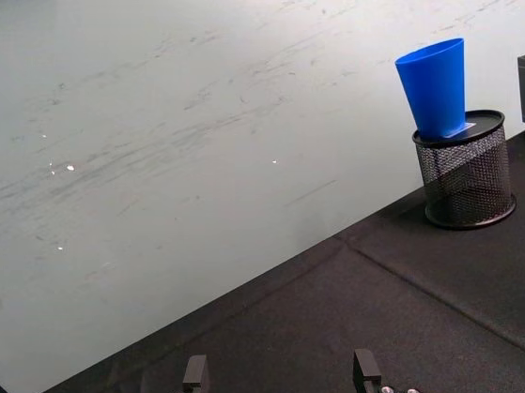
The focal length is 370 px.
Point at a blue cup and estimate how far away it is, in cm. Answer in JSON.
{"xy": [430, 72], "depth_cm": 33.7}
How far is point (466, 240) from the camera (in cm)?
36.3
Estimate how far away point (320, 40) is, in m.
0.650
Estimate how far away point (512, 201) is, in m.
0.377
